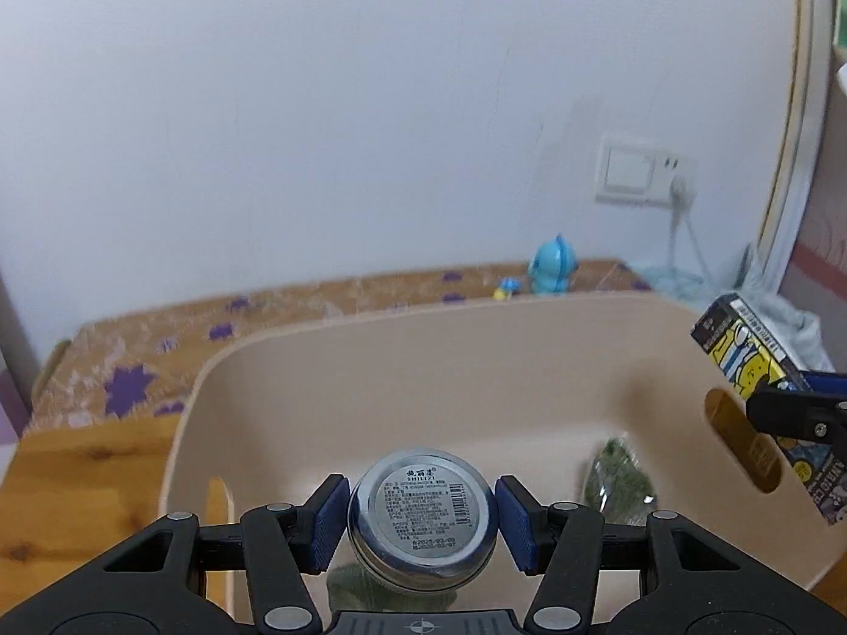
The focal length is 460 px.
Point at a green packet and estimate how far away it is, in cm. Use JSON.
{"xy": [617, 487], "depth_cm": 26.5}
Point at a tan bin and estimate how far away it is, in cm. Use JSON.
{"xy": [364, 368], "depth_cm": 25.5}
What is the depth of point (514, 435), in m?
0.314
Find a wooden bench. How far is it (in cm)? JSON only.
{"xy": [83, 484], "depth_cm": 28.2}
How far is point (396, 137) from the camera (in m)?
0.440
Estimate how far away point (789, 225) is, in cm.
57.2
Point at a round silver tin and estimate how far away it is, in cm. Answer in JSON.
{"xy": [423, 528], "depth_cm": 13.0}
